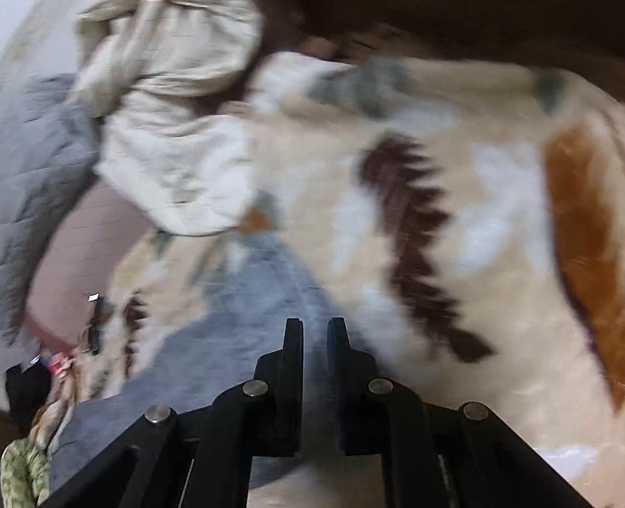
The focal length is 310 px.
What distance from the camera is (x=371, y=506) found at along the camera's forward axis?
126mm

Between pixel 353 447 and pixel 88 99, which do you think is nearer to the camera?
pixel 353 447

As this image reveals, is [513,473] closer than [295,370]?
Yes

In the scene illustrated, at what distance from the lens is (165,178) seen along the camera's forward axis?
0.411 metres

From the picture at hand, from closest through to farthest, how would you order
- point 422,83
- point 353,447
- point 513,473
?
point 513,473 < point 353,447 < point 422,83

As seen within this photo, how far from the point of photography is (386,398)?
0.072 metres

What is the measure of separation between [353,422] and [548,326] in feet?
0.381

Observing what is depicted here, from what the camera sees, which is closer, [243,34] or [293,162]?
[293,162]

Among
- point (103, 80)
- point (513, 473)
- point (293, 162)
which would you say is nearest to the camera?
point (513, 473)

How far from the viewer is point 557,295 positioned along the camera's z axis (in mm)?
121

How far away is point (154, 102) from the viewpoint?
41.6cm

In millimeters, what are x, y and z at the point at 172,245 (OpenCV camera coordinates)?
(-190, -11, 393)

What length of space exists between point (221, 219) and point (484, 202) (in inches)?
10.86

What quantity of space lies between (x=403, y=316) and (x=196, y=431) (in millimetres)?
137

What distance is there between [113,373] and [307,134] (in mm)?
444

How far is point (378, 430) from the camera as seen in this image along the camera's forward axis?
69mm

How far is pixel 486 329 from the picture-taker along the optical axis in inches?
5.57

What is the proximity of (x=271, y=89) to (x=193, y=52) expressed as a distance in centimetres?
19.7

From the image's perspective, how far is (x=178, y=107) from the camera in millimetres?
439

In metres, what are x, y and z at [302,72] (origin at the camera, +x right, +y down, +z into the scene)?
(-0.011, -0.203, 0.308)

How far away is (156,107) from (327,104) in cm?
31.7

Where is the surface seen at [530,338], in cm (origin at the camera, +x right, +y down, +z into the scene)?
(10.8, 4.2, 12.3)

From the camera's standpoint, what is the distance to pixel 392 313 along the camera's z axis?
0.176 m
